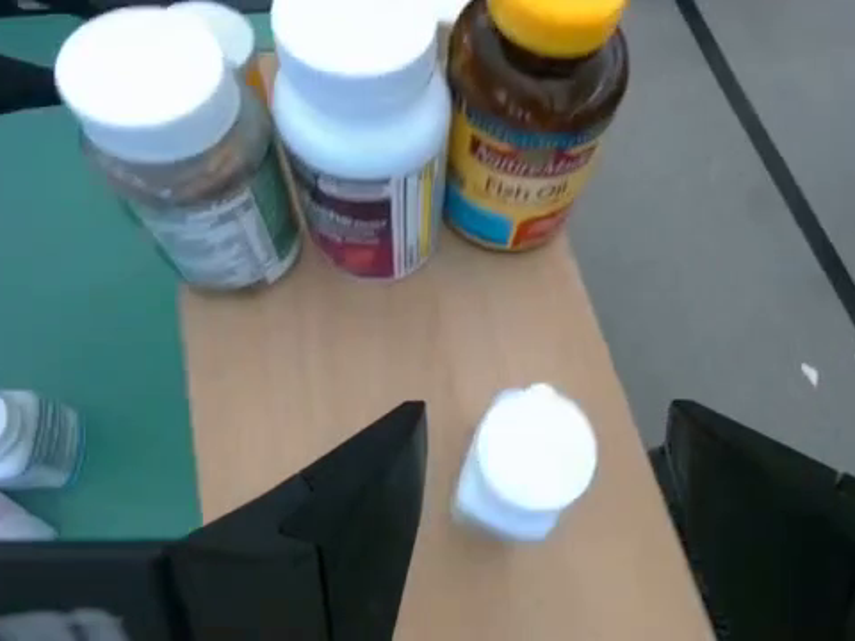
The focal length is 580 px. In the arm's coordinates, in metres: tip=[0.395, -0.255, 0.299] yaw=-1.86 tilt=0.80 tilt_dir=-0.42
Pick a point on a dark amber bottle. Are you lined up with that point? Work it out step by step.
Dark amber bottle: at (537, 54)
Where the gripper would land if lowered straight down: (490, 487)
Gap right in the picture: about 0.011 m
Gap up in the picture: about 0.143 m
Picture right, in the arm's axes = (cos(yaw), sin(yaw)) = (cos(-1.86), sin(-1.86)) = (-0.285, -0.958)
Picture up, in the arm's axes = (-sin(yaw), cos(yaw)) = (0.958, -0.285)
Move = gap right * picture right + gap up * picture up = 0.011 * (-0.285, -0.958) + 0.143 * (0.958, -0.285) = (0.134, -0.051) m
Goal = tip + move = (0.395, -0.255) + (0.134, -0.051) = (0.529, -0.306) m
Distance to move = sqrt(0.134^2 + (-0.051)^2) = 0.143 m
Lined up (within 0.02 m)? 0.143 >= 0.02, so no
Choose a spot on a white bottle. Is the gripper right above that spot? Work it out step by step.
White bottle: at (2, 435)
Where the gripper would land if lowered straight down: (490, 487)
Gap right in the picture: about -0.236 m
Gap up in the picture: about 0.042 m
Picture right, in the arm's axes = (cos(yaw), sin(yaw)) = (cos(-1.86), sin(-1.86)) = (-0.285, -0.958)
Picture up, in the arm's axes = (-sin(yaw), cos(yaw)) = (0.958, -0.285)
Move = gap right * picture right + gap up * picture up = -0.236 * (-0.285, -0.958) + 0.042 * (0.958, -0.285) = (0.107, 0.214) m
Goal = tip + move = (0.395, -0.255) + (0.107, 0.214) = (0.502, -0.041) m
Distance to move = sqrt(0.107^2 + 0.214^2) = 0.239 m
Lined up (within 0.02 m)? 0.239 >= 0.02, so no
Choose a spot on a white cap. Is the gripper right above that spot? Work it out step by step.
White cap: at (145, 81)
Where the gripper would land if lowered straight down: (490, 487)
Gap right in the picture: about -0.115 m
Gap up in the picture: about 0.115 m
Picture right, in the arm's axes = (cos(yaw), sin(yaw)) = (cos(-1.86), sin(-1.86)) = (-0.285, -0.958)
Picture up, in the arm's axes = (-sin(yaw), cos(yaw)) = (0.958, -0.285)
Move = gap right * picture right + gap up * picture up = -0.115 * (-0.285, -0.958) + 0.115 * (0.958, -0.285) = (0.143, 0.077) m
Goal = tip + move = (0.395, -0.255) + (0.143, 0.077) = (0.538, -0.178) m
Distance to move = sqrt(0.143^2 + 0.077^2) = 0.162 m
Lined up (within 0.02 m)? 0.162 >= 0.02, so no
